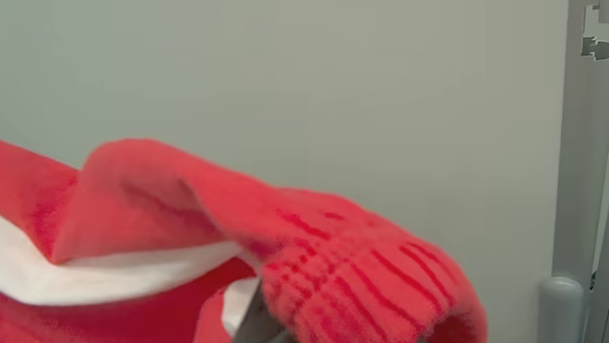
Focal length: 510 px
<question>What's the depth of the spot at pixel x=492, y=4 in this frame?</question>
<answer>14.4 in</answer>
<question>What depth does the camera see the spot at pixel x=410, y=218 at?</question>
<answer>20.0 in</answer>
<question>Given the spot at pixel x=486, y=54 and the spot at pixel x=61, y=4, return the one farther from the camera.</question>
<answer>the spot at pixel x=61, y=4</answer>
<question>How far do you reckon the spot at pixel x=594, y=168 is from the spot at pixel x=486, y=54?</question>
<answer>5.0 in</answer>
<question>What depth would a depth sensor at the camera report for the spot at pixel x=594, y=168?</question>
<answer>15.9 in</answer>
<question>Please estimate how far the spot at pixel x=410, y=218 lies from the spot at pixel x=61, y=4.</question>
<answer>16.2 in</answer>
